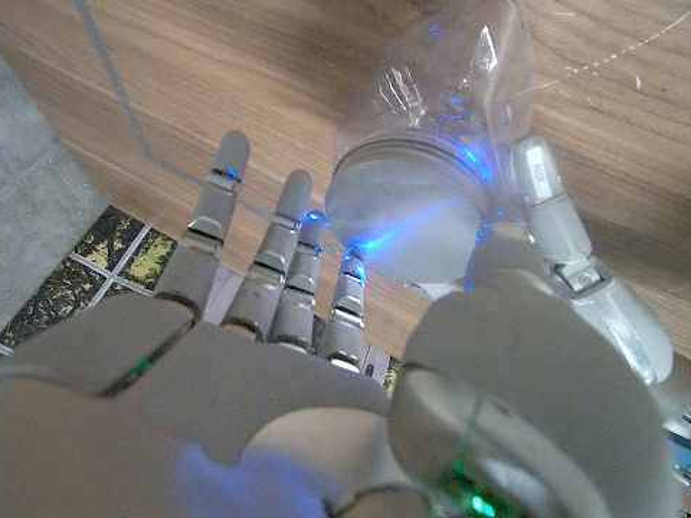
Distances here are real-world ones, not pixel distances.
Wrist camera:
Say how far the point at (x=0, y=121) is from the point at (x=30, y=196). Around 0.122 meters, point to point.
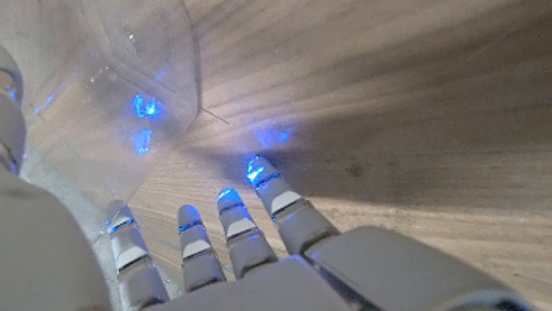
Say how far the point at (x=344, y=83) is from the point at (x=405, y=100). Around 0.017 meters, point to point.
